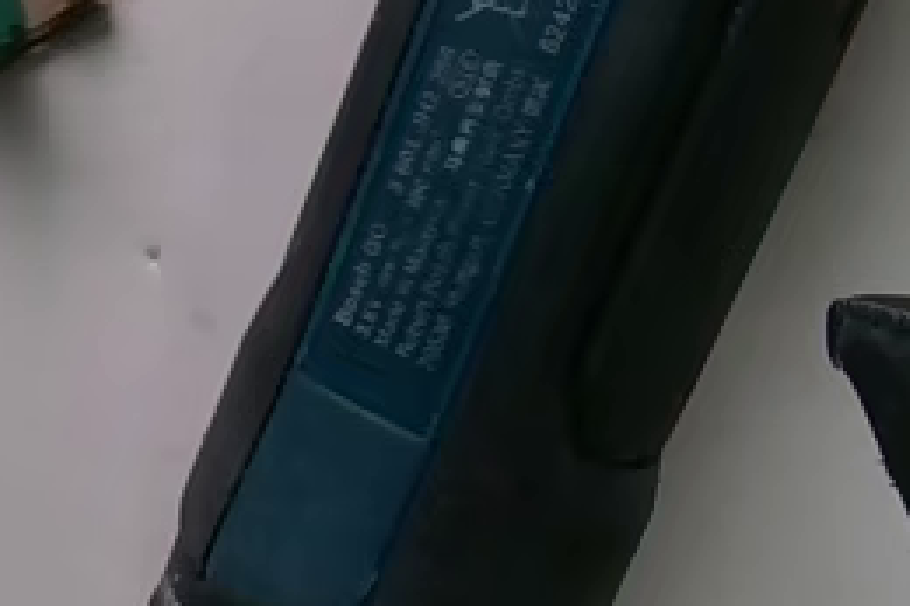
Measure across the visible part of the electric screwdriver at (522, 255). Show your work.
Real span: about 3.3 cm
Endpoints: (324, 164), (709, 341)
Span in pixels = sqrt((709 - 324)^2 + (341 - 164)^2) = 424 px
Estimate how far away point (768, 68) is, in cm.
10.1
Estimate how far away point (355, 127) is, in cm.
10.8
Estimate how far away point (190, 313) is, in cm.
13.9
